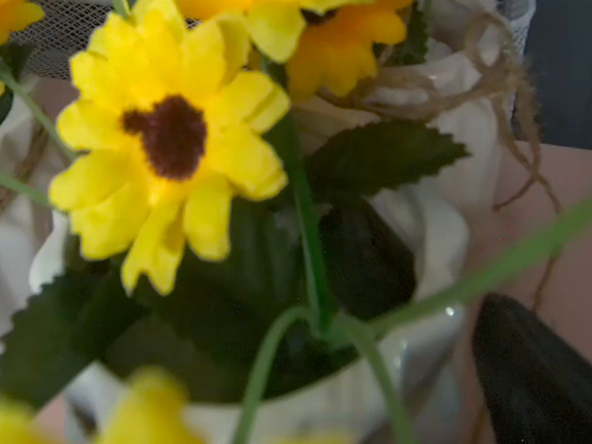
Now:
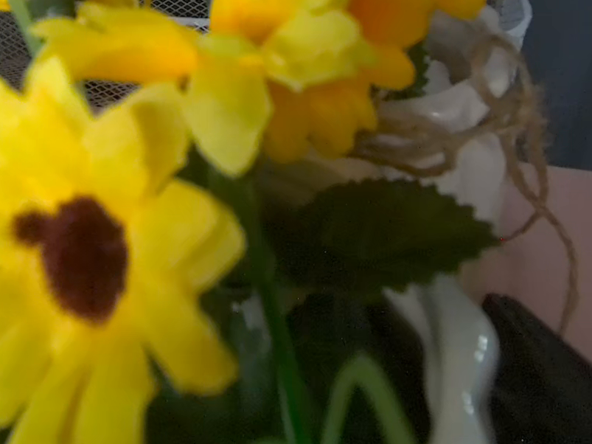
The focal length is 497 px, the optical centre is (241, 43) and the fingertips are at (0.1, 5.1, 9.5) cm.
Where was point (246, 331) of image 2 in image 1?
[276, 231]
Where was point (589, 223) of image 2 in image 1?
[576, 189]
